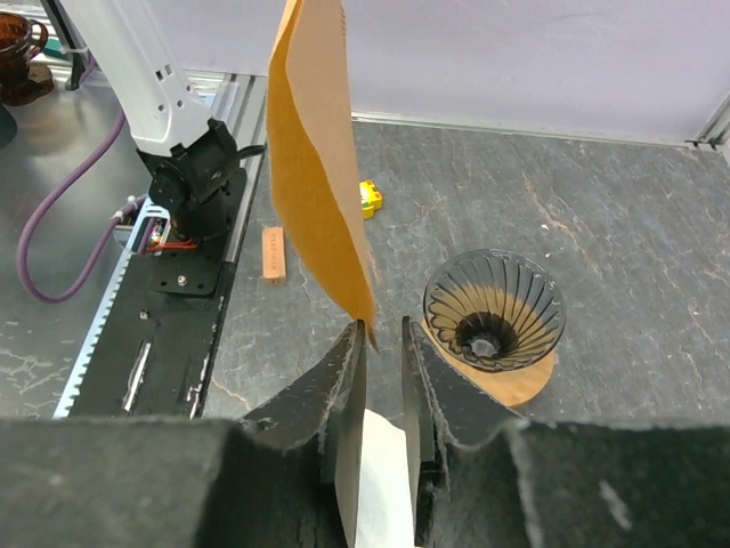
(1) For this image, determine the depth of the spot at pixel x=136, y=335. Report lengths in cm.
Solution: ~52.0 cm
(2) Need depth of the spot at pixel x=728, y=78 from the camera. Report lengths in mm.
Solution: ~722 mm
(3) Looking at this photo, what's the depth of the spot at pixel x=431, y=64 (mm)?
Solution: ~748 mm
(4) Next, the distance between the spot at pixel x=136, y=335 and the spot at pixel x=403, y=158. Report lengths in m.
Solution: ~0.410 m
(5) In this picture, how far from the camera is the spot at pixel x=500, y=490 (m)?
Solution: ~0.039 m
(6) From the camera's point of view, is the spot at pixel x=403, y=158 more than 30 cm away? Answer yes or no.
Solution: Yes
